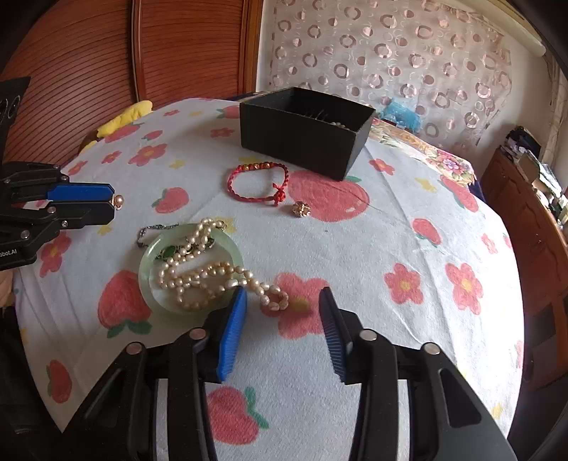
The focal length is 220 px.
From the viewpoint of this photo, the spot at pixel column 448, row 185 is 24.5 centimeters away.
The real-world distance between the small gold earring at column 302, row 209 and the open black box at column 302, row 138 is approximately 7.6 centimeters.
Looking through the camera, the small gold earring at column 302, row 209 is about 17.4 centimeters away.
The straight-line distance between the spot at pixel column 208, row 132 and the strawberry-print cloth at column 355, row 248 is 24.7 centimeters.
